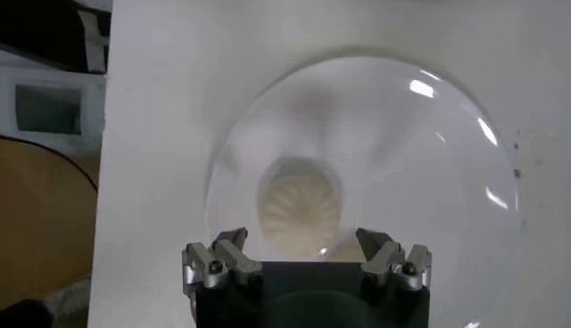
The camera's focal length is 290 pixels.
Q1. Please determine how far apart the surface at 514,258 and the surface at 194,131 are.
A1. 37.1 centimetres

Q2. The surface at 363,312 from the surface at 55,172, distance?
A2. 106.1 centimetres

Q3. What is the distance between the camera and the surface at 55,172?
A3. 88.2 centimetres

Q4. Is it the case that the surface at 53,100 is closer to the camera than the surface at 194,131?
A4. No

Q5. What's the z-distance of the surface at 403,242 from the camera?
A5. 31.0 centimetres

Q6. Is the surface at 363,312 more than 6 centimetres from where the picture was taken?
A6. Yes

Q7. Depth reading at the surface at 514,258?
A7. 31.6 centimetres

Q8. The surface at 403,242 to the surface at 53,100, how far?
A8. 90.6 centimetres

